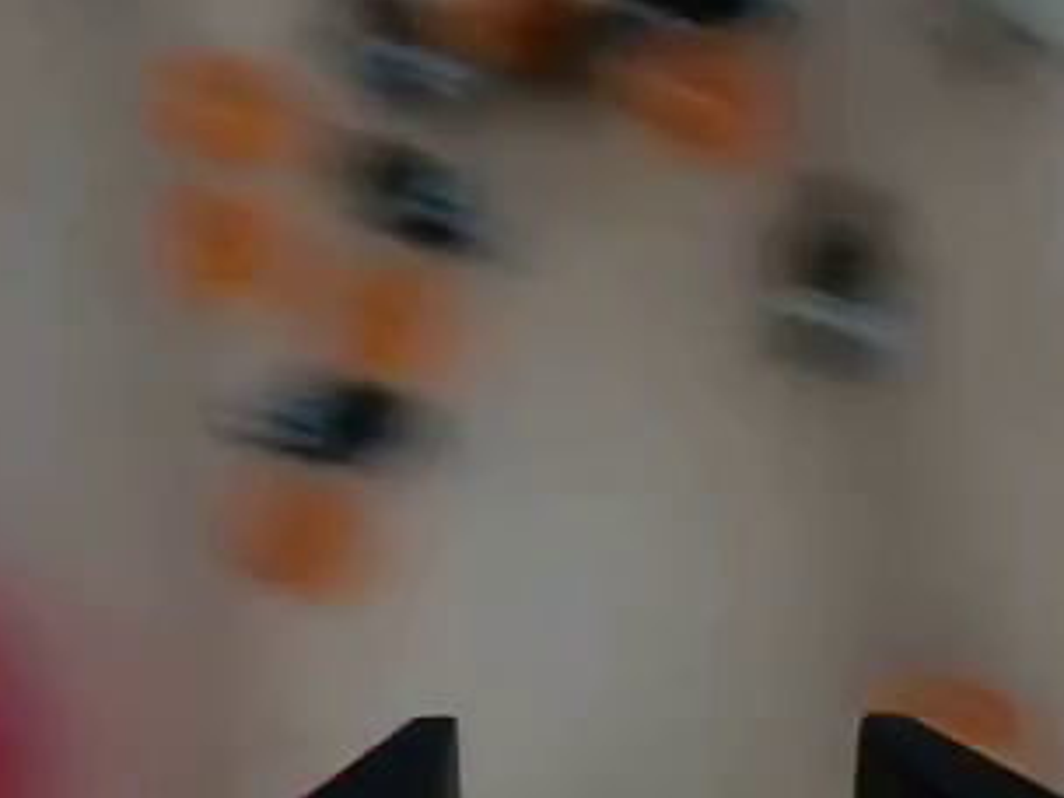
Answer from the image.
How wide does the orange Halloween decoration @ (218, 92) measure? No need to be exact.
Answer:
3 cm wide.
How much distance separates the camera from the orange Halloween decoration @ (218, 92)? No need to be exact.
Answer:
Roughly 24 cm.
